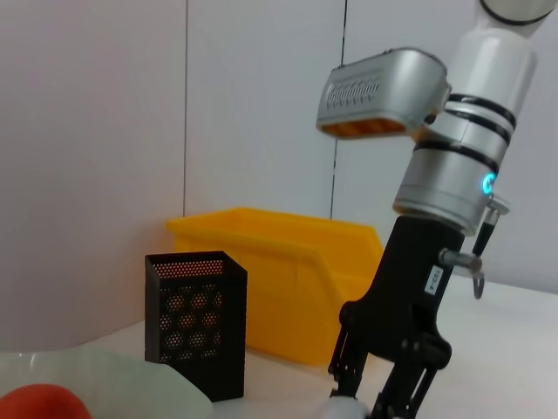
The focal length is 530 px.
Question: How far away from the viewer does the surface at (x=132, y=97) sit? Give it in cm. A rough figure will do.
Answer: about 55 cm

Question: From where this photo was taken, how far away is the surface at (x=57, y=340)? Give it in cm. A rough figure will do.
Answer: about 51 cm

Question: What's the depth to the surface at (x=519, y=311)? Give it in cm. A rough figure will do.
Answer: about 70 cm

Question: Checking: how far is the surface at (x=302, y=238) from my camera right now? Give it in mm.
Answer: about 629 mm

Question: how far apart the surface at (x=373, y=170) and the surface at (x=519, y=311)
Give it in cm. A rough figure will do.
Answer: about 34 cm

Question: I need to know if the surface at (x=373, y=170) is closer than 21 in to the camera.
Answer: no

